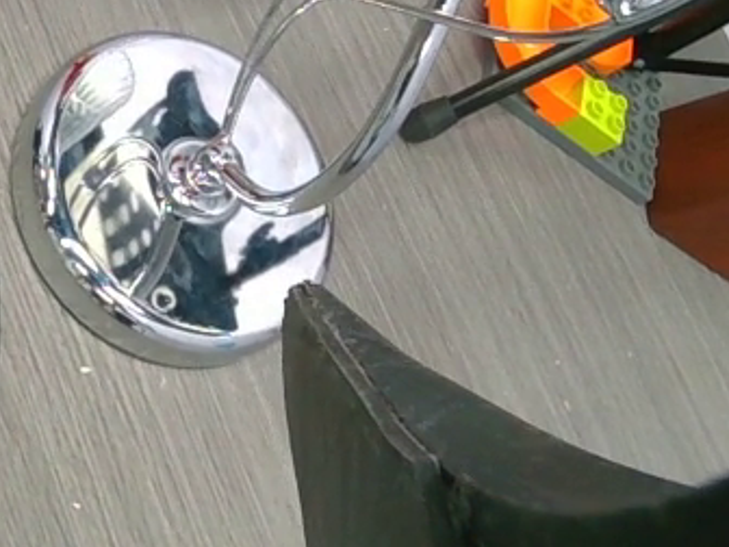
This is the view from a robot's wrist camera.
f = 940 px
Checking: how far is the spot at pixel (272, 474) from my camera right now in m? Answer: approximately 0.391 m
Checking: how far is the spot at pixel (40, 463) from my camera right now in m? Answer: approximately 0.330 m
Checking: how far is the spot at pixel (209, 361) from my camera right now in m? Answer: approximately 0.378 m
